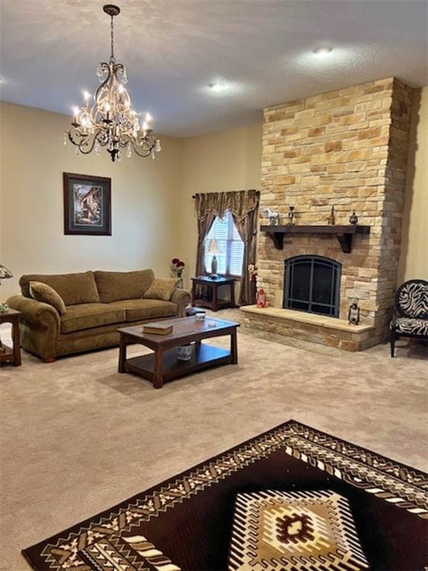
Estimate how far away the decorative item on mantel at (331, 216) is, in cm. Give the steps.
Edges: (332, 205), (332, 225)
Actual span: about 25.9 cm
Span in pixels = 225 - 205 = 20 px
Focal length: about 420 px
Depth = focal length * actual span / span in pixels = 420 * 25.9 / 20 = 543.9 cm
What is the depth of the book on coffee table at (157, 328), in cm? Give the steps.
Edges: (142, 328), (172, 329)
Actual span: about 28.5 cm
Span in pixels = sqrt((172 - 142)^2 + (329 - 328)^2) = 30 px
Depth = focal length * actual span / span in pixels = 420 * 28.5 / 30 = 399.0 cm
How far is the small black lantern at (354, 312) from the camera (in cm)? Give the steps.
Edges: (353, 300), (353, 325)
Actual span: about 31.0 cm
Span in pixels = 325 - 300 = 25 px
Depth = focal length * actual span / span in pixels = 420 * 31.0 / 25 = 520.8 cm
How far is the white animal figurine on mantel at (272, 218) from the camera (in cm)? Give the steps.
Edges: (269, 208), (269, 225)
Actual span: about 24.0 cm
Span in pixels = 225 - 208 = 17 px
Depth = focal length * actual span / span in pixels = 420 * 24.0 / 17 = 592.9 cm
